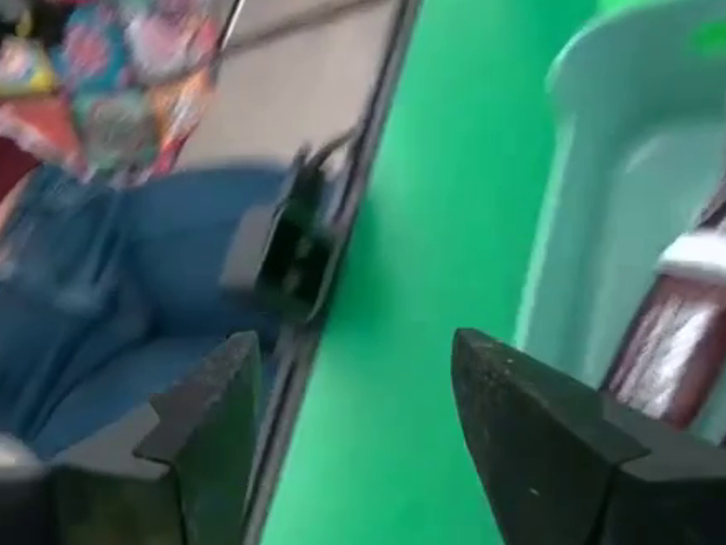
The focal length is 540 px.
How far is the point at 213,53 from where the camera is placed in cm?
216.5

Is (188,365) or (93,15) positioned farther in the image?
(93,15)

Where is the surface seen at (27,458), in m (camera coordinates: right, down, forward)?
(-0.369, 0.205, 0.550)

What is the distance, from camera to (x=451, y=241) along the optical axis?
0.254 meters

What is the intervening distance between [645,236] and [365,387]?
127mm

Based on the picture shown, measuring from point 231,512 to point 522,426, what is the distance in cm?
4.4

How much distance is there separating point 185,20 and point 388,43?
6.816 feet

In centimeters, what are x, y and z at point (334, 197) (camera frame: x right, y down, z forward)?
(-1.7, -4.2, 30.0)

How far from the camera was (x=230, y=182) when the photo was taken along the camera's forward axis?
56.6 centimetres

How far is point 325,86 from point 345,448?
1.579 metres

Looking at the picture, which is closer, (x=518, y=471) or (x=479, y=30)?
(x=518, y=471)

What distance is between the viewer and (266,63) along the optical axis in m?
1.936

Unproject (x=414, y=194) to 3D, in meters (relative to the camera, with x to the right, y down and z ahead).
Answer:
(0.026, -0.040, 0.278)

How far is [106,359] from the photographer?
54.6 centimetres

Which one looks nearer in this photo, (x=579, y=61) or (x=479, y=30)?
(x=579, y=61)

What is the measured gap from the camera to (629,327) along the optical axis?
17.9 cm

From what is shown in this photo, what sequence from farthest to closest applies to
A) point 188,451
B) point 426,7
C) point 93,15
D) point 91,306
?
point 93,15 > point 91,306 > point 426,7 > point 188,451

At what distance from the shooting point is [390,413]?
234 mm

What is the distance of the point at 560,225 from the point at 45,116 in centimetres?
183.8

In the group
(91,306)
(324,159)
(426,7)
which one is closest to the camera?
(324,159)

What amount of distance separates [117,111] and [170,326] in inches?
59.87

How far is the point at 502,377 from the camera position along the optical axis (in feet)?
0.276

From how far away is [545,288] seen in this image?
0.606 ft
